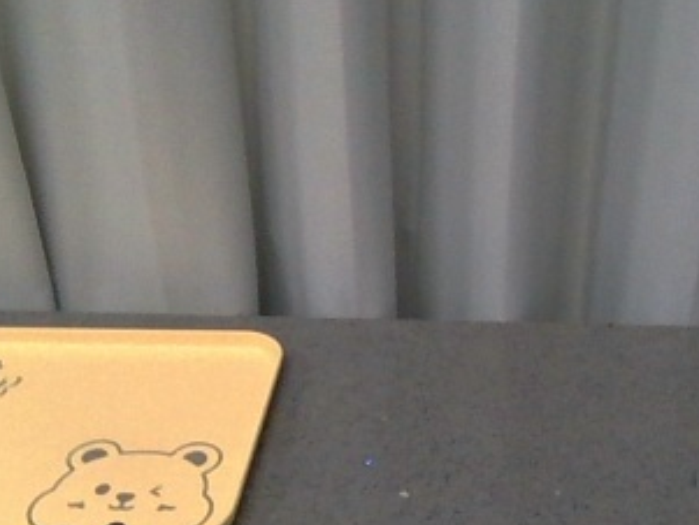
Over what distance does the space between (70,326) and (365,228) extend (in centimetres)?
24.4

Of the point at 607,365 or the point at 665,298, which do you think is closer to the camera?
the point at 607,365

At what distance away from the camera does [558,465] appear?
551 millimetres

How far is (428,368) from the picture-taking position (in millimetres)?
667

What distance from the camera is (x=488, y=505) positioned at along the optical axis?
0.520m

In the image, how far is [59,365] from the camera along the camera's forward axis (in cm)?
68.4

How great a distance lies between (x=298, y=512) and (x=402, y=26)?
34.7 centimetres

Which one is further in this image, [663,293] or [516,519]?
[663,293]

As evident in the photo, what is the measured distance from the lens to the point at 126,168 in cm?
69.6

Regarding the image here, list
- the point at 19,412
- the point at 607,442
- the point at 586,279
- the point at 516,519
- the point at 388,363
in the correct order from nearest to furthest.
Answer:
the point at 516,519
the point at 607,442
the point at 19,412
the point at 388,363
the point at 586,279

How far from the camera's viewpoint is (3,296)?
0.765m

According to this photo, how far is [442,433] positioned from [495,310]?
0.164m

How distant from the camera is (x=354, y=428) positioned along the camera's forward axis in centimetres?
60.0

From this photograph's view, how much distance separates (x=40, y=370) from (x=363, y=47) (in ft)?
1.069

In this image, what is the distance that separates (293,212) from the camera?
0.717 metres

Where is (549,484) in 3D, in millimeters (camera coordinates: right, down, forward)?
(119, 132, 535)

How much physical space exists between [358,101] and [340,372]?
0.193 metres

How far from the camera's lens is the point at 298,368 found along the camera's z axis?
0.675 m

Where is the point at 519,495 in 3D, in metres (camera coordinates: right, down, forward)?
(0.099, 0.137, 0.527)

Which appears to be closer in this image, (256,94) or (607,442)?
(607,442)

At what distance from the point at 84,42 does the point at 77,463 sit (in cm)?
28.7

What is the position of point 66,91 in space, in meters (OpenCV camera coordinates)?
(-0.200, -0.120, 0.687)

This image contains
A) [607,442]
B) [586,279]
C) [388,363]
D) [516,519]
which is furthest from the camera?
[586,279]
